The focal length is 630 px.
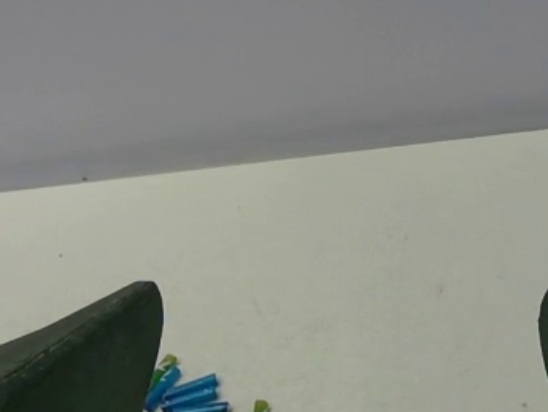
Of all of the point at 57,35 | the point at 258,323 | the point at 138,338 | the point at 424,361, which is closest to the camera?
the point at 138,338

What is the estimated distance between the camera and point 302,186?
711 mm

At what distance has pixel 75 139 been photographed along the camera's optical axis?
832mm

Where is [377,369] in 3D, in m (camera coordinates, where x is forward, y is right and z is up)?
(0.485, 0.082, -0.129)

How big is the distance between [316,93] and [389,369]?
0.38 m

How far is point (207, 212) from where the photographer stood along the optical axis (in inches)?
27.95

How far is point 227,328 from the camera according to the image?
0.56 m

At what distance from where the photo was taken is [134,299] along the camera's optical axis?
0.450 ft

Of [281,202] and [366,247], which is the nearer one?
[366,247]

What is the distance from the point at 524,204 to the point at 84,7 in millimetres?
516

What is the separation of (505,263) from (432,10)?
296 mm

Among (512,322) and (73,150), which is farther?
(73,150)

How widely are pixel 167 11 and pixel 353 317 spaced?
1.306ft

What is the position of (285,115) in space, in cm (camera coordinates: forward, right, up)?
(77.4, 1.5, 11.0)

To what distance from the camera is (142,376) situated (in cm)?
14.1

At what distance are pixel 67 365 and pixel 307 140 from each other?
0.70 metres

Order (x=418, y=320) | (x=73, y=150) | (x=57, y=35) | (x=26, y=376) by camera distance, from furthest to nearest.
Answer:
(x=73, y=150)
(x=57, y=35)
(x=418, y=320)
(x=26, y=376)

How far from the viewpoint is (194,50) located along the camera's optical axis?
0.73m

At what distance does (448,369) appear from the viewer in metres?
0.47

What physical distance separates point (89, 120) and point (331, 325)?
442 millimetres

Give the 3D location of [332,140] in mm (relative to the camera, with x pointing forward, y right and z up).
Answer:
(787, 75, 81)

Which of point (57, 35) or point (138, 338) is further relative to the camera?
point (57, 35)

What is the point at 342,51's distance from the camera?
713 mm
